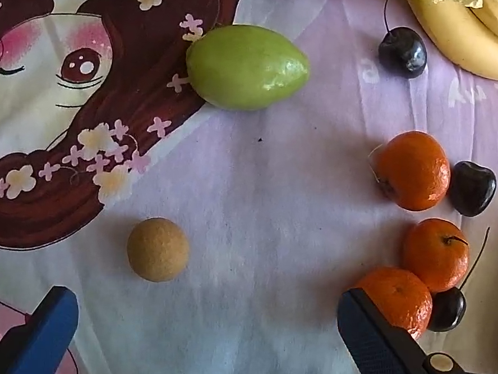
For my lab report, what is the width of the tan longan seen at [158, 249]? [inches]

0.8 inches

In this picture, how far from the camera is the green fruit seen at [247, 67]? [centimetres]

11.0 centimetres from the camera.

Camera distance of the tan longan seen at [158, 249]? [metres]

0.110 metres.

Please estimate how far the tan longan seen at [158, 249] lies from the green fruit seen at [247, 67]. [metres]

~0.067 metres

